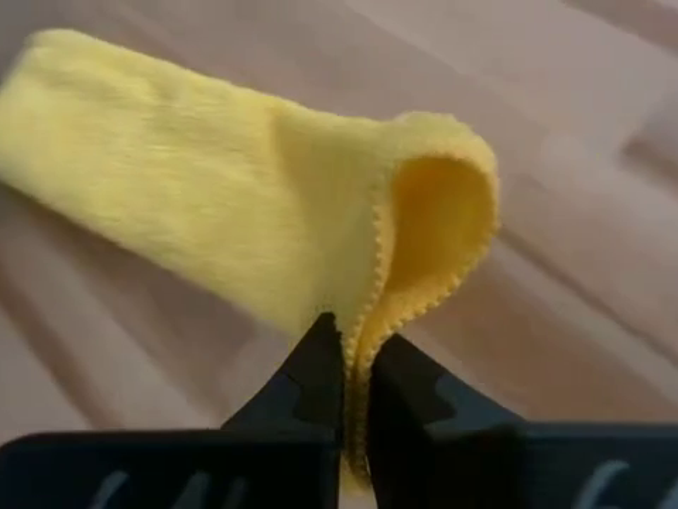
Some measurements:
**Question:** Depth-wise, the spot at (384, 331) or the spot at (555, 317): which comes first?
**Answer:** The spot at (384, 331) sits closer.

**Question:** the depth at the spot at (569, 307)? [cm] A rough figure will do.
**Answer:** 16 cm, roughly.

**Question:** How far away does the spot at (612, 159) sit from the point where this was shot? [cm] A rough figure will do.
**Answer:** That's 16 cm.

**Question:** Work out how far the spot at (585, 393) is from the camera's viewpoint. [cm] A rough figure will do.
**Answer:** 15 cm from the camera.

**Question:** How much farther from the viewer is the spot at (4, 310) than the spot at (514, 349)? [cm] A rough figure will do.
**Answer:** By about 5 cm.

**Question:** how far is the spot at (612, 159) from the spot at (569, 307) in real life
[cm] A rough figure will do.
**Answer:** I'd say 5 cm.

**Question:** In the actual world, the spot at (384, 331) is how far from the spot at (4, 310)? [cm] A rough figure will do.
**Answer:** About 21 cm.

